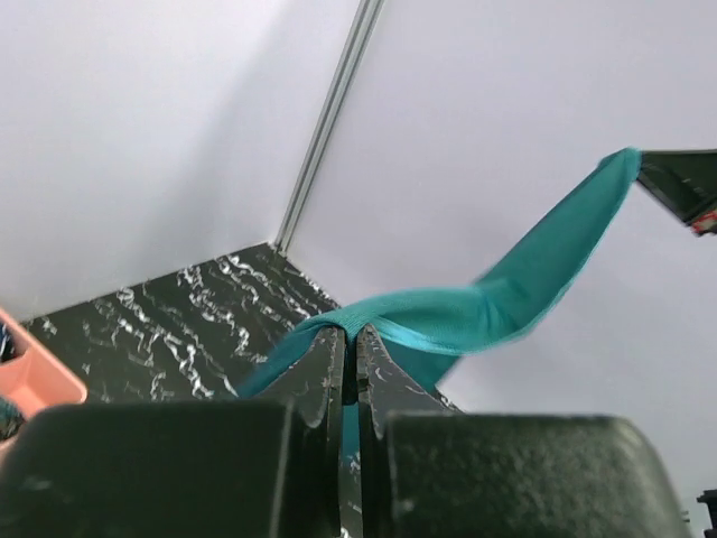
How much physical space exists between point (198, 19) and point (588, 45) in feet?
1.889

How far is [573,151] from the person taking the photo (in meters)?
0.715

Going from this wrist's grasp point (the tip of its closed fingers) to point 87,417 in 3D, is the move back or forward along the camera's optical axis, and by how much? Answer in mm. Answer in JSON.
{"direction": "back", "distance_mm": 117}

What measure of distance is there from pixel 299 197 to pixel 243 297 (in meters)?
0.284

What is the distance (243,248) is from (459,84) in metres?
0.592

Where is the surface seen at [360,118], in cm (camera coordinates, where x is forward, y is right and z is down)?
(91.1, 0.0, -32.3)

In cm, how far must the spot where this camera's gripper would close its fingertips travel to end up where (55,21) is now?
54.2

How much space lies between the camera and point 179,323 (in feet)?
2.622

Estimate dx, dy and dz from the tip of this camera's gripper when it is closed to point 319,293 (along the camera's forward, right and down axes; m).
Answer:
(0.874, -0.092, 0.027)

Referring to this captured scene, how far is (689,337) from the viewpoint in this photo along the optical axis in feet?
2.290

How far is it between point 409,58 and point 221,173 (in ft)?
1.360

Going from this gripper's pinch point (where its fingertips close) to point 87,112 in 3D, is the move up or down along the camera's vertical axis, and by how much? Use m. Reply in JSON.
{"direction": "up", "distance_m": 0.226}

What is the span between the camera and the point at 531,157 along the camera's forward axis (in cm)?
75.3

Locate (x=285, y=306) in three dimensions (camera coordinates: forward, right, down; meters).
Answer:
(0.943, -0.161, 0.072)

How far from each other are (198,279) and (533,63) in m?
0.738

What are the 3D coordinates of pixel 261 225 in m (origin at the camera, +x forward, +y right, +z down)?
(1.038, -0.234, -0.112)

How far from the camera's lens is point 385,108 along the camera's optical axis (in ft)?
2.869

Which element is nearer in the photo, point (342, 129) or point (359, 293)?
point (342, 129)

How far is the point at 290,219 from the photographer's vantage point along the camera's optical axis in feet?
3.549

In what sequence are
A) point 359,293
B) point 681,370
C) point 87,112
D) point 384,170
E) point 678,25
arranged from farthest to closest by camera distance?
1. point 359,293
2. point 384,170
3. point 681,370
4. point 678,25
5. point 87,112

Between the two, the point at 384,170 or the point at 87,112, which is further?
the point at 384,170

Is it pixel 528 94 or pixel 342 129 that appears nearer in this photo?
pixel 528 94

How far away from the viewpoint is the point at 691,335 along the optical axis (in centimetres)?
69.5

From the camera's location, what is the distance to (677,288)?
0.688 meters

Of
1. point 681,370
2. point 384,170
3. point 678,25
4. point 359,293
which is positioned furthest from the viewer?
point 359,293

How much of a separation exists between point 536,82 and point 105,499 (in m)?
0.823

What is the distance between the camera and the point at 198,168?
76.7cm
